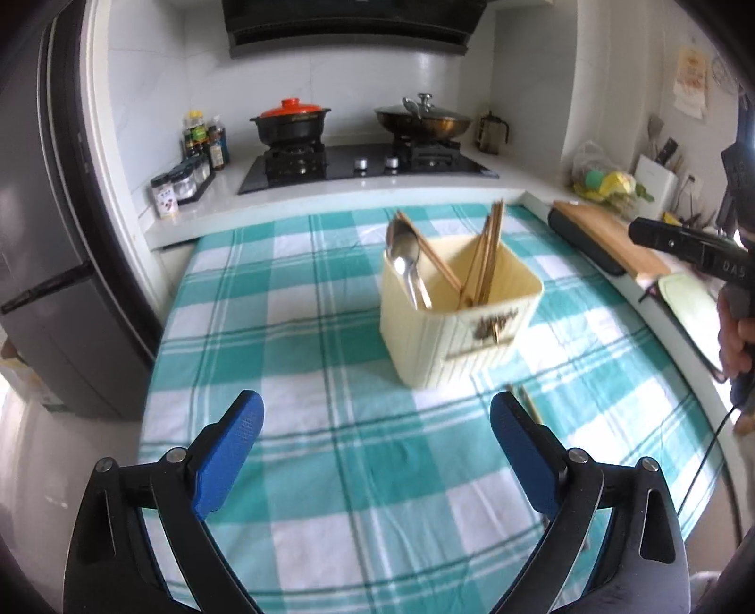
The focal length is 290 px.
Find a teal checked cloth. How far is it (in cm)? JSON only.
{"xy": [376, 495], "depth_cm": 24.8}
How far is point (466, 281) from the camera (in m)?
0.351
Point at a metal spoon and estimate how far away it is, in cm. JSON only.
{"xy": [402, 246], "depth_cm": 31.7}
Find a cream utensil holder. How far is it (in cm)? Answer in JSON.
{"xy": [439, 346], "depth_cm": 27.7}
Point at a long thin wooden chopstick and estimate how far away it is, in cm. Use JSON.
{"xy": [444, 269], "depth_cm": 34.4}
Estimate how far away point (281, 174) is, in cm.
72.6
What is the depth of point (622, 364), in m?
0.350
